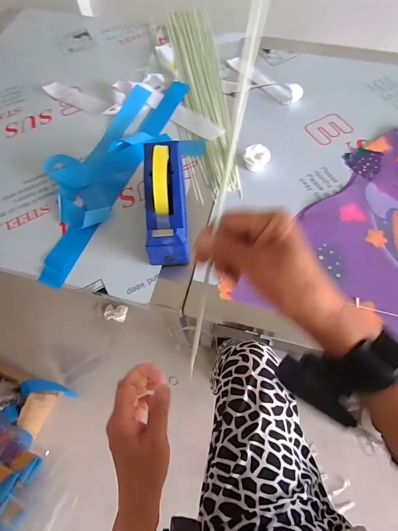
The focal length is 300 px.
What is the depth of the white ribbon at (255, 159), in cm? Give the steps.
Endpoints: (242, 157), (270, 157)
Physical size ≈ 5.8 cm
Size in pixels = 270 - 242 = 28 px
Depth = focal length · physical size / size in pixels = 300 · 5.8 / 28 = 62.1 cm
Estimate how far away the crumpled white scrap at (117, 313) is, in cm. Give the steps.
Endpoints: (103, 313), (127, 313)
Physical size ≈ 7.8 cm
Size in pixels = 127 - 103 = 24 px
Depth = focal length · physical size / size in pixels = 300 · 7.8 / 24 = 97.5 cm
